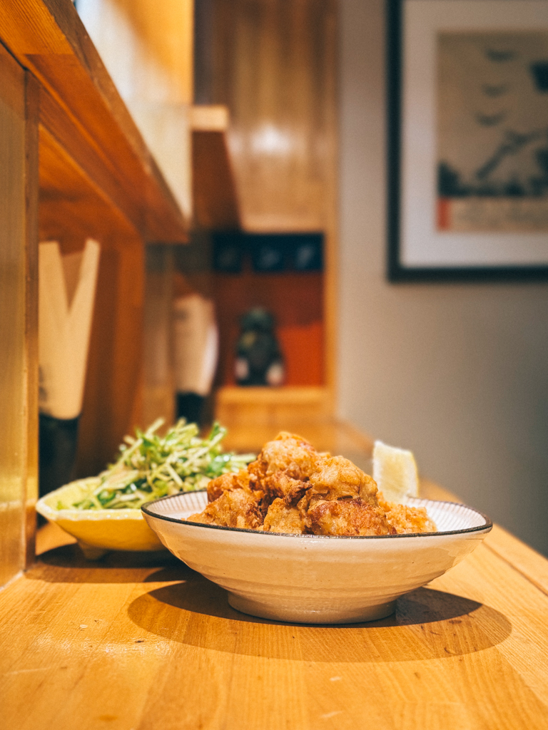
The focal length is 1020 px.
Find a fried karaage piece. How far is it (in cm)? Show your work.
Pixel: (346, 518)
Endpoints: (305, 515), (394, 529)
Size in pixels = √((394 - 305)² + (529 - 515)²) = 90 px
Actual size ≈ 5.0 cm
Depth = focal length × actual size / size in pixels = 1020 × 5.0 / 90 = 56.7 cm
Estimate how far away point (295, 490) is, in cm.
57.9
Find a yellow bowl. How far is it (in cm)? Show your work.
Pixel: (98, 522)
Endpoints: (41, 498), (163, 548)
Size in pixels = √((163 - 41)² + (548 - 498)²) = 132 px
Actual size ≈ 8.8 cm
Depth = focal length × actual size / size in pixels = 1020 × 8.8 / 132 = 68.0 cm
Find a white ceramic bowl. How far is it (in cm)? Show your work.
Pixel: (314, 562)
Endpoints: (162, 542), (478, 545)
Size in pixels = √((478 - 162)² + (545 - 542)²) = 316 px
Actual size ≈ 17.0 cm
Depth = focal length × actual size / size in pixels = 1020 × 17.0 / 316 = 54.9 cm
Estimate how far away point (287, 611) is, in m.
0.573
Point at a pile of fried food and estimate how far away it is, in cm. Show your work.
Pixel: (306, 497)
Endpoints: (207, 486), (424, 510)
Size in pixels = √((424 - 207)² + (510 - 486)²) = 218 px
Actual size ≈ 12.6 cm
Depth = focal length × actual size / size in pixels = 1020 × 12.6 / 218 = 59.0 cm
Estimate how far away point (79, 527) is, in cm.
67.1
